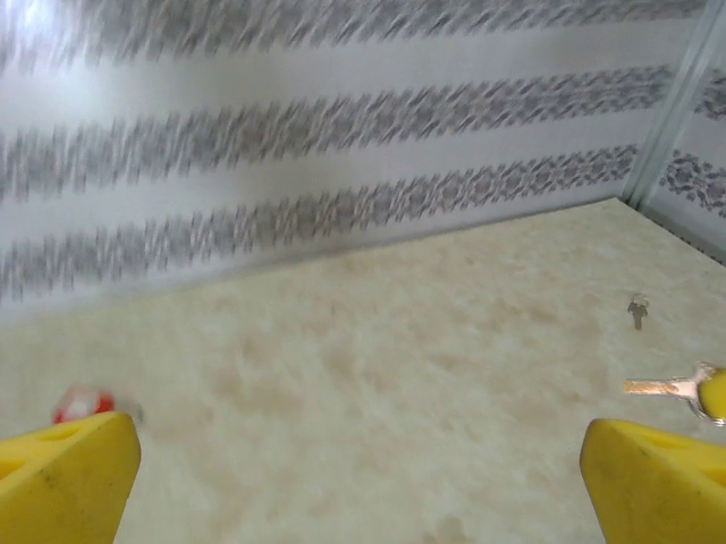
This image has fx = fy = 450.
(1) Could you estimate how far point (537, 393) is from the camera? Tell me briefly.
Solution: 19.8 inches from the camera.
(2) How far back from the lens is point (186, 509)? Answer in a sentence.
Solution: It's roughly 15.9 inches from the lens.
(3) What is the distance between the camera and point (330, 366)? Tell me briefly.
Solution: Depth: 21.0 inches.
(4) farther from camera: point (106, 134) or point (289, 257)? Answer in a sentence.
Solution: It would be point (289, 257).
